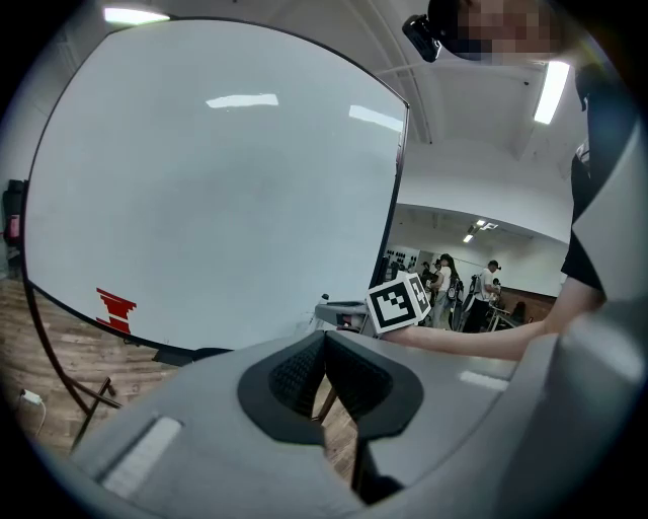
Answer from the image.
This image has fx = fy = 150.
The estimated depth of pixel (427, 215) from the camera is 3.41 m.
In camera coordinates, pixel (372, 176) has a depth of 0.37 m.
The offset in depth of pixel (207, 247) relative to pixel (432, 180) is -1.77 m.
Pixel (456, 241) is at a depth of 3.02 m.
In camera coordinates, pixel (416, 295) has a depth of 0.19 m.
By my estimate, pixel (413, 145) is 2.17 m from the camera.
